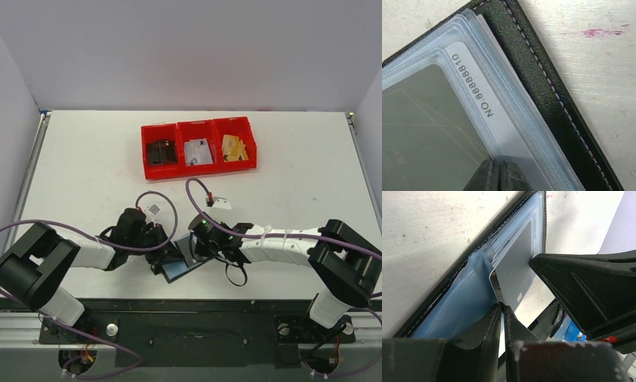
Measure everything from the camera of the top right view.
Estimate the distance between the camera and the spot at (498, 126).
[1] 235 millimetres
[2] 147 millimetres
2

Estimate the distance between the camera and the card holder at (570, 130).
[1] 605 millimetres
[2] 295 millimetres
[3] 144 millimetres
3

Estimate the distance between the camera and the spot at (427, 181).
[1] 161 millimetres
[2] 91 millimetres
1

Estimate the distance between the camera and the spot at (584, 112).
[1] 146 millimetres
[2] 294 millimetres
1

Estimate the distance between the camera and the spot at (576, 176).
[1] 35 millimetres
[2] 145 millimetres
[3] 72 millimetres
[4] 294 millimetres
2

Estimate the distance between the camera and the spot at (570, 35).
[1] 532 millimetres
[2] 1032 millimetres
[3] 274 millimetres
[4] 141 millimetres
4

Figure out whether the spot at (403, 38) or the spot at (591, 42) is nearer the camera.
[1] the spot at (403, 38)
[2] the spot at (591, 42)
2

